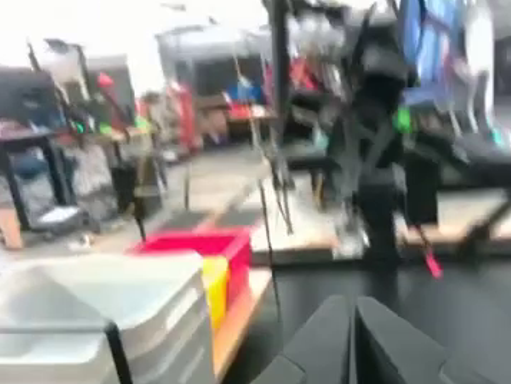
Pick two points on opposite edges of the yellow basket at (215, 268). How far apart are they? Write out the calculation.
Real size ≈ 9.0 cm
Edges: (216, 257), (216, 330)
Apparent size = 330 - 257 = 73 px
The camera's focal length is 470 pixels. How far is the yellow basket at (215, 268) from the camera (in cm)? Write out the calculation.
Depth = focal length × real size / apparent size = 470 × 9.0 / 73 = 57.9 cm
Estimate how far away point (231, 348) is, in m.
0.51
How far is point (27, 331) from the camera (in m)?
0.32
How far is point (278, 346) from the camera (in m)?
0.54
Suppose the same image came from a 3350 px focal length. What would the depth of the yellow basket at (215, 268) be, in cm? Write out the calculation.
Depth = focal length × real size / apparent size = 3350 × 9.0 / 73 = 413.0 cm
